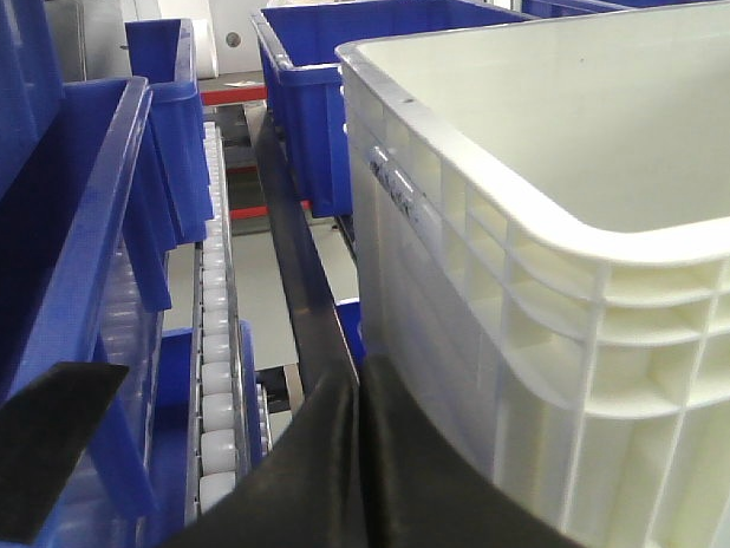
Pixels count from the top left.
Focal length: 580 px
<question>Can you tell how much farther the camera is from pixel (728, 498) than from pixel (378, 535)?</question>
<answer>It's 10.8 cm farther away.</answer>
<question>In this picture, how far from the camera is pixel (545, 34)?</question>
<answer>39.1 cm, roughly.</answer>
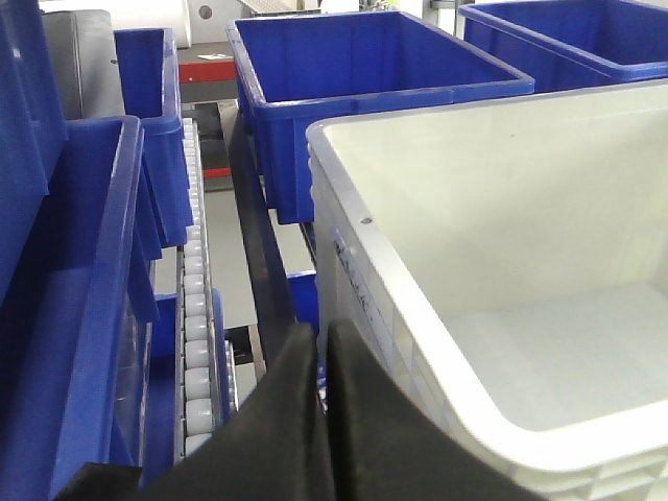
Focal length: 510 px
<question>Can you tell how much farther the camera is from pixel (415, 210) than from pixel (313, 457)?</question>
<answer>It's 20.9 cm farther away.</answer>
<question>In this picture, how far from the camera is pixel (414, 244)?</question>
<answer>46.1 cm, roughly.</answer>
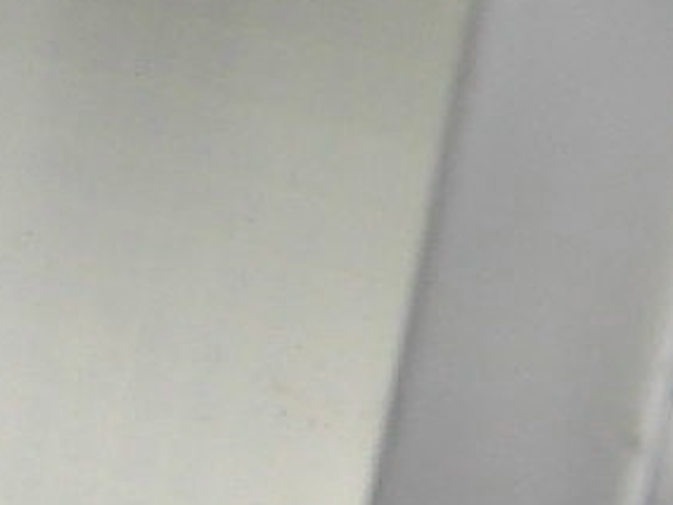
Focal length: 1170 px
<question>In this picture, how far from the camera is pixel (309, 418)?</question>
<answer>30.6 cm, roughly.</answer>
